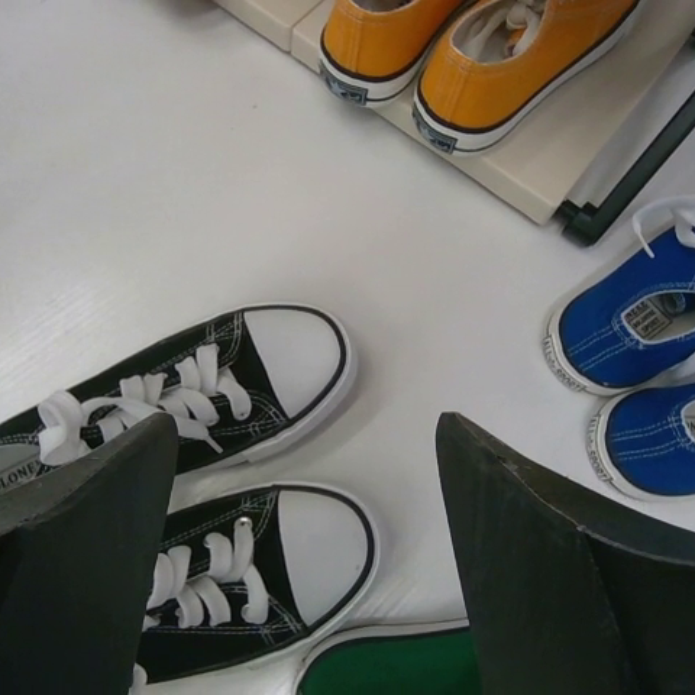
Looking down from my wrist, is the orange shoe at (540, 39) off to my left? no
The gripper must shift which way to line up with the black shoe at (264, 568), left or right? left
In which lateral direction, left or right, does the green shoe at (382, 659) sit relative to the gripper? right
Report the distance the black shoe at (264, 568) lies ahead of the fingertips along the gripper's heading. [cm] about 1.8cm
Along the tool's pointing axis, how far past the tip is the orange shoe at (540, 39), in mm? about 286mm
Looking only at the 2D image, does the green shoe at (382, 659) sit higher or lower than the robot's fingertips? lower
